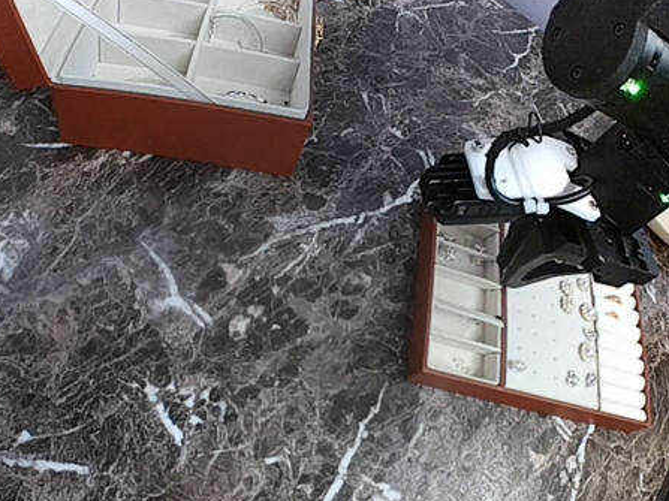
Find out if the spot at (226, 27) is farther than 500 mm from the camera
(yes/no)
No
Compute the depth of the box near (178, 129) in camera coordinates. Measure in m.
0.326 m
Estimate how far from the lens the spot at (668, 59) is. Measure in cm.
16.9 cm
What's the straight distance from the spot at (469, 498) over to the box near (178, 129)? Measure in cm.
30.6 cm
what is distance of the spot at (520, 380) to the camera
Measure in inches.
12.6 in
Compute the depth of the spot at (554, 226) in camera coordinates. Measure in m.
0.278 m
